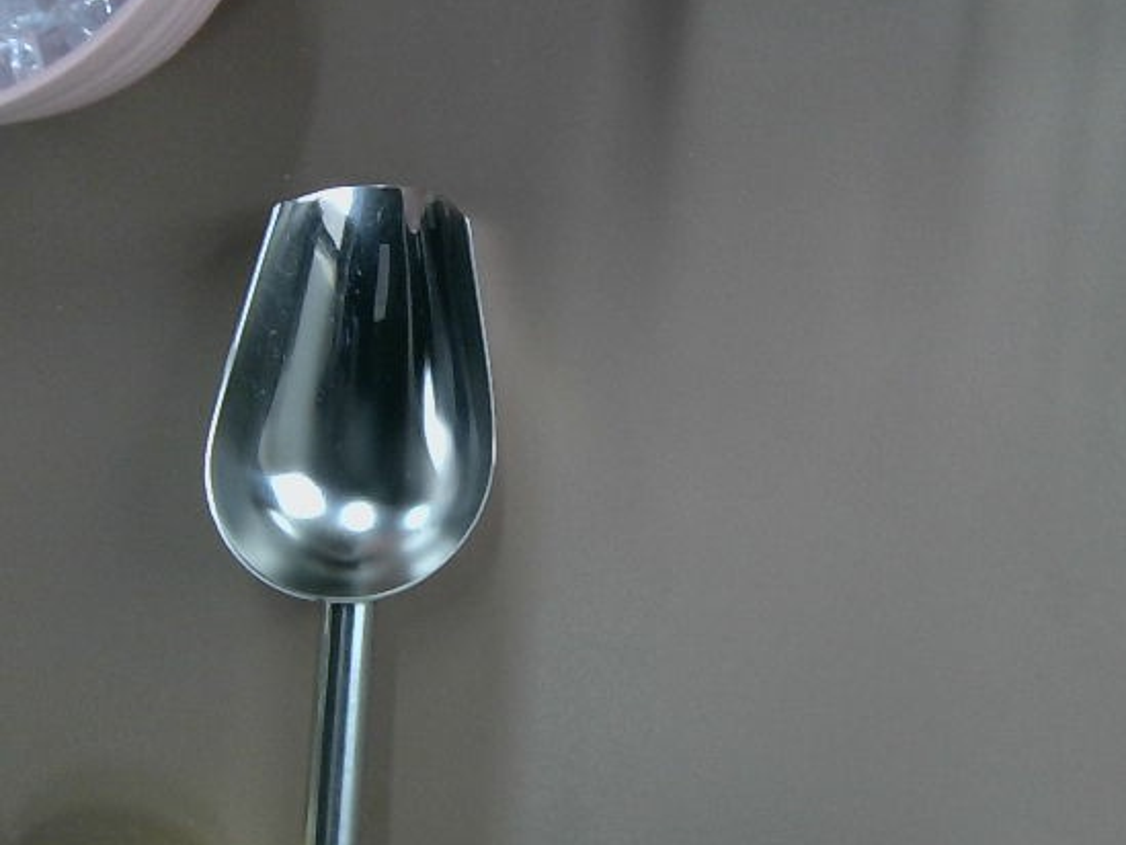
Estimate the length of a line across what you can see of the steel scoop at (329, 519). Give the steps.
Real span ~ 8.4 cm
Opposite edges: (205, 491), (455, 549)
Span in the image = sqrt((455 - 205)**2 + (549 - 491)**2) = 257 px
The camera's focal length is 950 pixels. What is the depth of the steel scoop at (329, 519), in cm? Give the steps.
Distance = focal length * real span / span in the image = 950 * 8.4 / 257 = 31.1 cm
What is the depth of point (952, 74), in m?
0.34
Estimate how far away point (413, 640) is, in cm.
35.6
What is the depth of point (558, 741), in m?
0.36
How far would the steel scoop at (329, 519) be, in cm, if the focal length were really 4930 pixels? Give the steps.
Distance = focal length * real span / span in the image = 4930 * 8.4 / 257 = 161.1 cm
